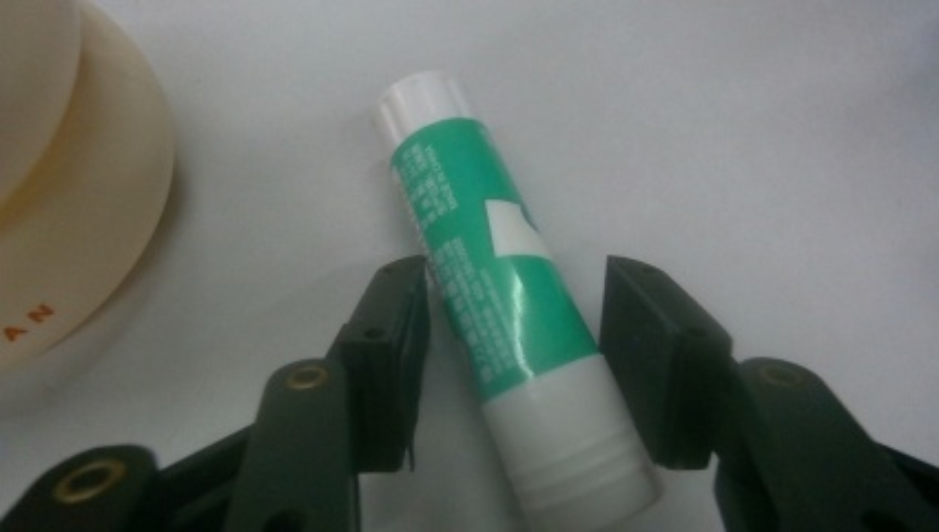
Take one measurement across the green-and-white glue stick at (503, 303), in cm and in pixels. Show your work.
Actual size ≈ 2.3 cm
Opposite edges: (452, 327), (561, 278)
Apparent size = √((561 − 452)² + (327 − 278)²) = 120 px
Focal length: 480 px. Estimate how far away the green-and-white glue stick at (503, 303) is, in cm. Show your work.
Distance from the camera = focal length × actual size ÷ apparent size = 480 × 2.3 ÷ 120 = 9.2 cm
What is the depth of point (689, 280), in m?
0.12
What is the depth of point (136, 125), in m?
0.10
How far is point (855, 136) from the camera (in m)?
0.14
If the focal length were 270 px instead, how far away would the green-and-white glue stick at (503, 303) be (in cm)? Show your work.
Distance from the camera = focal length × actual size ÷ apparent size = 270 × 2.3 ÷ 120 = 5.2 cm
